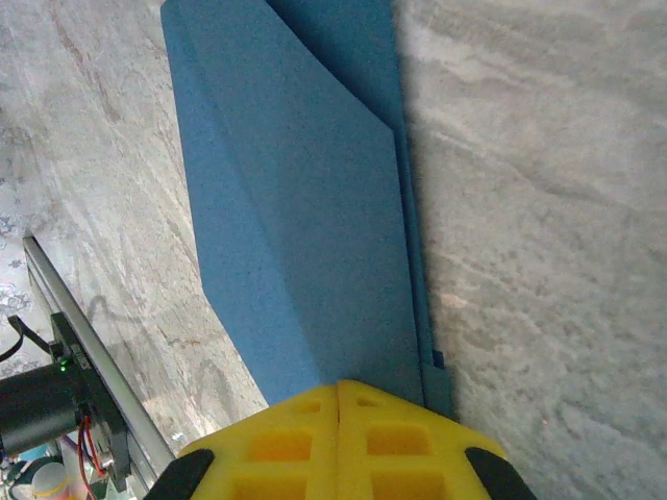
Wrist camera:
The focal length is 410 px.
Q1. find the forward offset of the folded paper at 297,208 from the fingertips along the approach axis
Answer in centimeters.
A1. 1.9 centimeters

